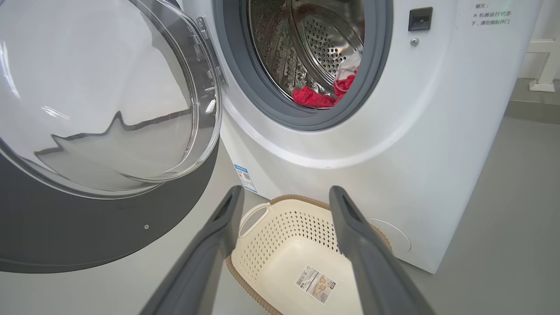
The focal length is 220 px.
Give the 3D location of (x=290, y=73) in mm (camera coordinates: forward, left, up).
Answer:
(695, -36, 330)

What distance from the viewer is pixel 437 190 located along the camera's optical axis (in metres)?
0.315

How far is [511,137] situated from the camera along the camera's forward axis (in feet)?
2.338

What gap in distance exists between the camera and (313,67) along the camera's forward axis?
0.745m

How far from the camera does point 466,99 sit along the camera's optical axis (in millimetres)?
228

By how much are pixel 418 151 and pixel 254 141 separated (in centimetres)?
36.3

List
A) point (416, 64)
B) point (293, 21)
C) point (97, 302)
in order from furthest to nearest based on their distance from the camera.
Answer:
point (293, 21)
point (97, 302)
point (416, 64)

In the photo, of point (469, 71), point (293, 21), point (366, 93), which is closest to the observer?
point (469, 71)

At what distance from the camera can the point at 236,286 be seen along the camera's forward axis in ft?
1.764

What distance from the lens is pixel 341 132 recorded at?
15.26 inches

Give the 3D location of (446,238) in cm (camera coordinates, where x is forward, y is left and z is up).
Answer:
(35.7, -28.6, -10.8)

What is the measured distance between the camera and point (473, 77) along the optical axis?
21.3cm

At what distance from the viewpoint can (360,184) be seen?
405mm

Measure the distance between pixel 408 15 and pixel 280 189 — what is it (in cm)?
46.8

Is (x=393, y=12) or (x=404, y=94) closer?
(x=393, y=12)

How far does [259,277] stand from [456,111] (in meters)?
0.507

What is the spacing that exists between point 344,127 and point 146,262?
0.705m

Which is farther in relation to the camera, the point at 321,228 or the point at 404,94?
the point at 321,228

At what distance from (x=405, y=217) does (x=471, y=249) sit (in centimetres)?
24.8

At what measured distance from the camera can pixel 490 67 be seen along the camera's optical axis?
199 millimetres

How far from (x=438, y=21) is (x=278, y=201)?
427 mm

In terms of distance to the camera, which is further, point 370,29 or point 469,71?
point 370,29

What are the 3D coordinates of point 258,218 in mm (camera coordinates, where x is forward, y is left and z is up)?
(529, 50, -105)
